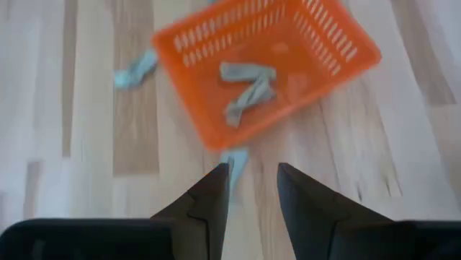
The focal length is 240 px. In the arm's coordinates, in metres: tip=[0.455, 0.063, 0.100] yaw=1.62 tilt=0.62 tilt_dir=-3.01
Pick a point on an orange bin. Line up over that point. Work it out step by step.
Orange bin: at (300, 36)
Going straight down, the gripper lands at: (250, 182)
Offset right in the image ≈ 0.053 m
Offset up in the image ≈ 0.147 m
Image right, in the arm's axes = (cos(yaw), sin(yaw)) = (cos(1.62), sin(1.62)) = (-0.049, 0.999)
Image up, in the arm's axes = (-sin(yaw), cos(yaw)) = (-0.999, -0.049)
Move = offset right · image right + offset up · image up = 0.053 · (-0.049, 0.999) + 0.147 · (-0.999, -0.049) = (-0.149, 0.046) m
Target = tip + move = (0.455, 0.063) + (-0.149, 0.046) = (0.306, 0.109) m
Length of the move = √((-0.149)² + 0.046²) = 0.156 m
Lined up before moving (within 0.02 m)? 0.156 ≥ 0.02, so no
